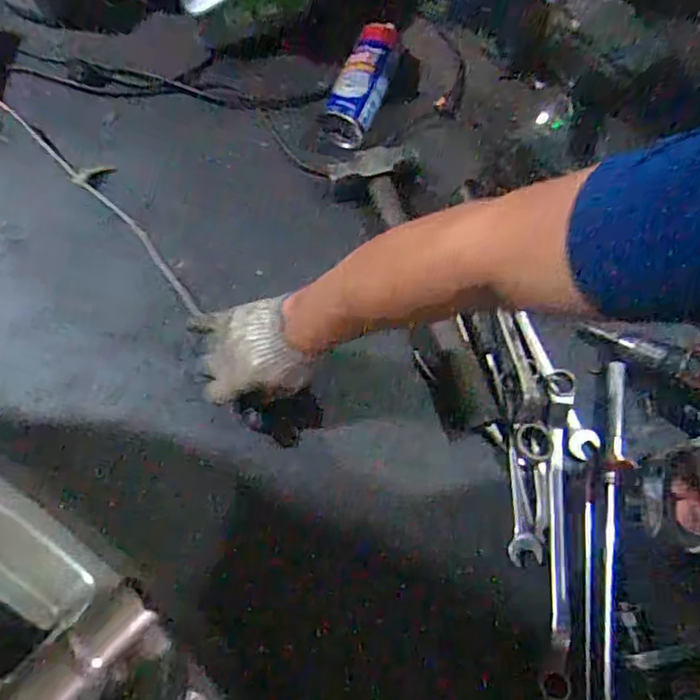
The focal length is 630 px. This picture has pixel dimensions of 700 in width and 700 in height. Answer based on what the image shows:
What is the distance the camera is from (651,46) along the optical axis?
49.9 centimetres

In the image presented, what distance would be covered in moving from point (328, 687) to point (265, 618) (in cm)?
9.2

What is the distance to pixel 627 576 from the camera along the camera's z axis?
645 millimetres

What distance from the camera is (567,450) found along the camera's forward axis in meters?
0.705

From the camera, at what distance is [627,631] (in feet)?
2.068

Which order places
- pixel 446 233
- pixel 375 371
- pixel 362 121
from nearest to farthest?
pixel 446 233 < pixel 375 371 < pixel 362 121

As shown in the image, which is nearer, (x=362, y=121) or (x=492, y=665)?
(x=492, y=665)

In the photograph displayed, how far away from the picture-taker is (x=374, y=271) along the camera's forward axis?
641 mm

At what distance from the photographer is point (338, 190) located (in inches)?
31.81

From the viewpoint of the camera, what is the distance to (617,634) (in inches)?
24.84

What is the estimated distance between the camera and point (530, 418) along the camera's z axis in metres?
0.710

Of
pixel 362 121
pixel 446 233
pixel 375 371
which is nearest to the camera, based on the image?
pixel 446 233

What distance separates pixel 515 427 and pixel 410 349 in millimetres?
150

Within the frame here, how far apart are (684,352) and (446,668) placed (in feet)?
1.383

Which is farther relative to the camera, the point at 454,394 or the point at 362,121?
the point at 362,121

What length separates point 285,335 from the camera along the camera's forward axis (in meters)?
0.653

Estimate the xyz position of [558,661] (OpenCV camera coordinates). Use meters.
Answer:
(0.209, 0.313, 0.630)

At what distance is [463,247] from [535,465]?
259 millimetres

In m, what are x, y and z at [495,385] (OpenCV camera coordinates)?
(0.165, 0.040, 0.711)

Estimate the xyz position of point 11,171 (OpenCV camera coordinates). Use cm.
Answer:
(-45.3, -23.9, 84.0)

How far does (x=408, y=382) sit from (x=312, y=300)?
0.148 metres

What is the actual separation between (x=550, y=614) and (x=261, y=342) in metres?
0.411
